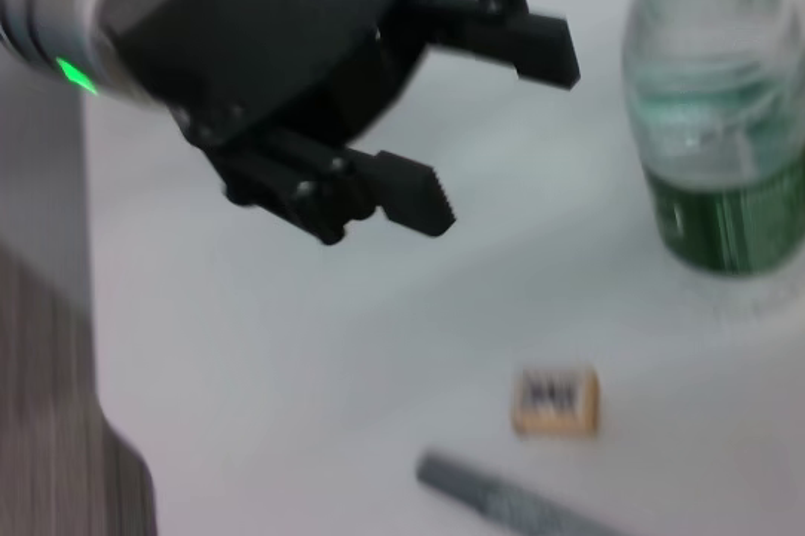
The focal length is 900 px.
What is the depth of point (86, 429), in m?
1.163
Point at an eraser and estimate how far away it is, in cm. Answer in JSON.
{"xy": [556, 401], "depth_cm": 34.8}
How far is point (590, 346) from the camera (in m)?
0.372
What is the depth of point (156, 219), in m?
0.494
